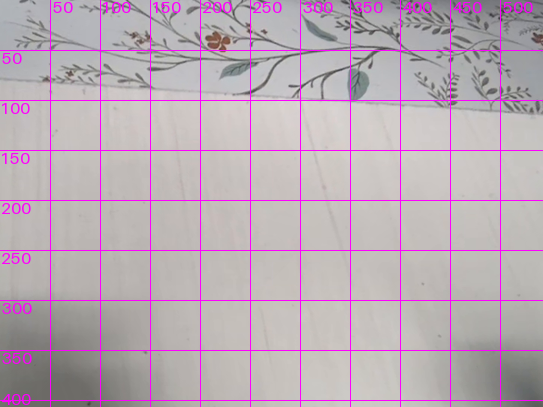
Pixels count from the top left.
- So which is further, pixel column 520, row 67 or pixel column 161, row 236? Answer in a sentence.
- Comparing pixel column 520, row 67 with pixel column 161, row 236, the object at greater depth is pixel column 520, row 67.
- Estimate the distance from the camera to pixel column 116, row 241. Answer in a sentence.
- The distance from the camera to pixel column 116, row 241 is 15.5 cm.
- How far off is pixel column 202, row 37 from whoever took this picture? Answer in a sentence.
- The depth of pixel column 202, row 37 is 31.5 cm.
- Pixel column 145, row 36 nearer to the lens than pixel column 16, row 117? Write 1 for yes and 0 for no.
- 0
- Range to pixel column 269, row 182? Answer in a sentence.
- The estimated depth of pixel column 269, row 182 from the camera is 19.1 cm.
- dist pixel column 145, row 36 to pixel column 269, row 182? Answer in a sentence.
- Going straight from pixel column 145, row 36 to pixel column 269, row 182 covers 15.6 cm.
